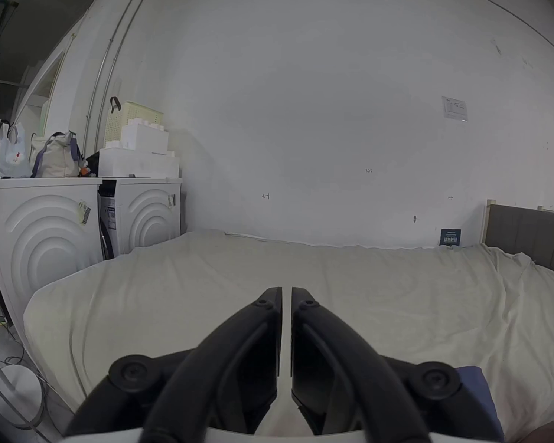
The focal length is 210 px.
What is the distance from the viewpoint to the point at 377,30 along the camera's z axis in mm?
980

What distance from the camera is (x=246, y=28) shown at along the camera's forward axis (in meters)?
1.19

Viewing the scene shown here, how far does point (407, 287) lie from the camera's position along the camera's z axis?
0.62 m

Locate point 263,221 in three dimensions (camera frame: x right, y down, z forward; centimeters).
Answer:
(-9.2, 0.2, 138.3)

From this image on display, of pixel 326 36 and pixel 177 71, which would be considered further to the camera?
pixel 177 71

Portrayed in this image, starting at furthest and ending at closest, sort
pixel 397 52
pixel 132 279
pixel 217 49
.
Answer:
pixel 217 49
pixel 397 52
pixel 132 279

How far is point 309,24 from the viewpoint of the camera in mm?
1082

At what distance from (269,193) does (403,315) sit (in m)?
1.06

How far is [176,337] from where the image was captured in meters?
0.39

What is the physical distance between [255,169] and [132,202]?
0.78m

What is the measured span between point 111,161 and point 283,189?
1.02 m

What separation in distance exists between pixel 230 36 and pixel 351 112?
117.2 cm

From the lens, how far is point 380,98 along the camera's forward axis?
1.09 m

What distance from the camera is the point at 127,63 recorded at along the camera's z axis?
1285 mm

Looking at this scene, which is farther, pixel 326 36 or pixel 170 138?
pixel 170 138

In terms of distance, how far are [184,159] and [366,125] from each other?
1.31 m

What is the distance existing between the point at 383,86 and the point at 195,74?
1436mm

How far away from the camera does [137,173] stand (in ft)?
3.25

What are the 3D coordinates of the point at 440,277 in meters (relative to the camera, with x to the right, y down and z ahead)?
(0.639, 0.241, 0.653)

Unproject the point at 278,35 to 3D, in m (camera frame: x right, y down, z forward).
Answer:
(-0.014, -1.378, 1.150)

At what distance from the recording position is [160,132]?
1.12m

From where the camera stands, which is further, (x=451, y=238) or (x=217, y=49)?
(x=217, y=49)

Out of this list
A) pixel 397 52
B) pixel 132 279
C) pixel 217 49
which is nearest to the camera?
pixel 132 279
